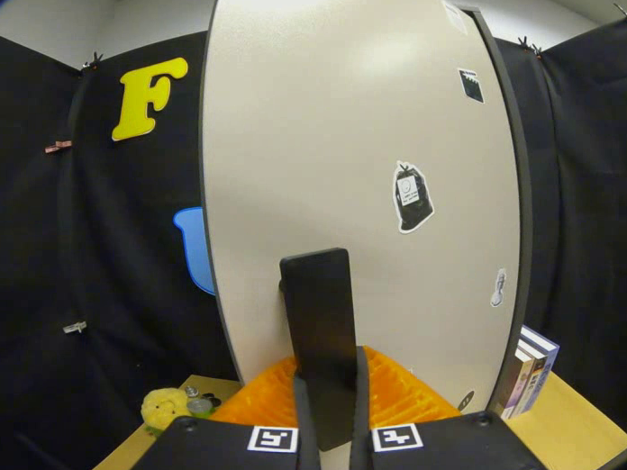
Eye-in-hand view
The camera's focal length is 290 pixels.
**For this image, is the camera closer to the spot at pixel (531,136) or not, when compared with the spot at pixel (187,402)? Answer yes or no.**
no

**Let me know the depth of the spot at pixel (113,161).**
I'd estimate 75 centimeters.

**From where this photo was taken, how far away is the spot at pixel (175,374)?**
About 84 centimeters from the camera.

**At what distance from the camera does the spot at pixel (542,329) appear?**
Its depth is about 76 centimeters.

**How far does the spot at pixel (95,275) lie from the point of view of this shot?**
77 centimeters, roughly.

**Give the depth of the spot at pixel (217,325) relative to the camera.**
82 centimeters from the camera.

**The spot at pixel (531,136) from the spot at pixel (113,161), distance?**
Close to 138 centimeters.

